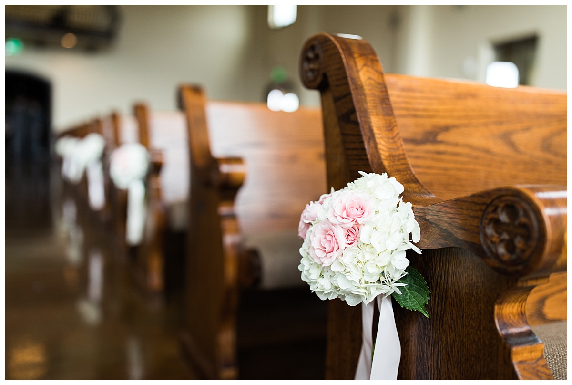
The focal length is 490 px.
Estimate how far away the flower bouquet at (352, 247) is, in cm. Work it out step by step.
Edge pixels: (359, 171), (359, 303)
Real size ~ 19.0 cm
Size in pixels = 303 - 171 = 132 px
Depth = focal length * real size / size in pixels = 490 * 19.0 / 132 = 70.5 cm
